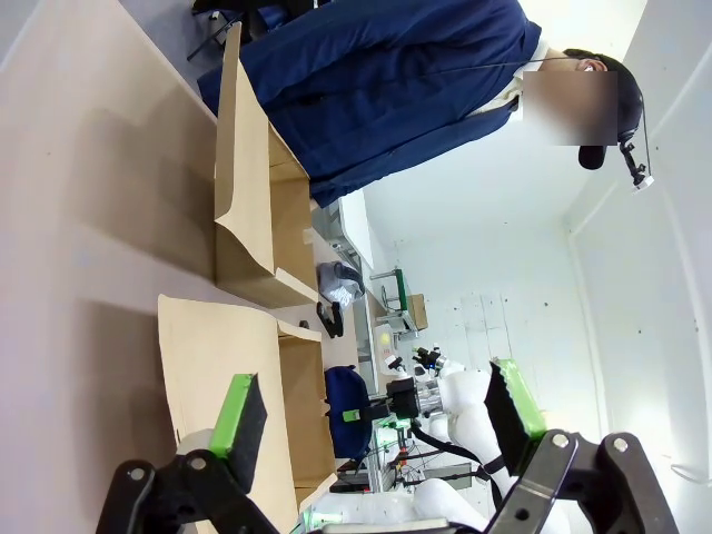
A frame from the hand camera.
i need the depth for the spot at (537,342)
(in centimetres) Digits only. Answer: 367.8
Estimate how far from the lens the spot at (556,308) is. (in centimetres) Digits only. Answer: 371.5
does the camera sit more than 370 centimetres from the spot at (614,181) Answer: no
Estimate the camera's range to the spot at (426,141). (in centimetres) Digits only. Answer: 79.0
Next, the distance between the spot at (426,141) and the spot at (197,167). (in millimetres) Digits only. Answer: 479
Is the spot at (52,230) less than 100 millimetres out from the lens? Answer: no
